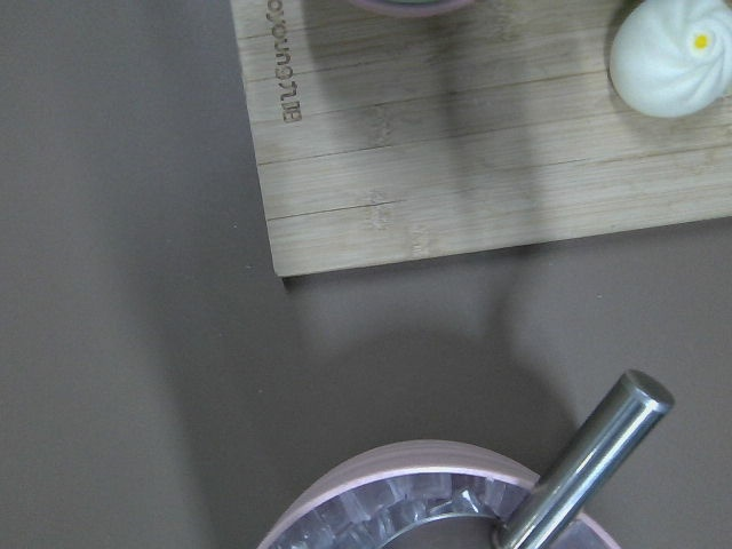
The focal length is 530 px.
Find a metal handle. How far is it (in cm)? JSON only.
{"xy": [583, 462], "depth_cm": 20.0}
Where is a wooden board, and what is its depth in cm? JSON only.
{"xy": [482, 149], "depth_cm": 28.9}
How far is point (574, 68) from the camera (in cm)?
28.1
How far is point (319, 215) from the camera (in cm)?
29.7
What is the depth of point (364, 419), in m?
0.328
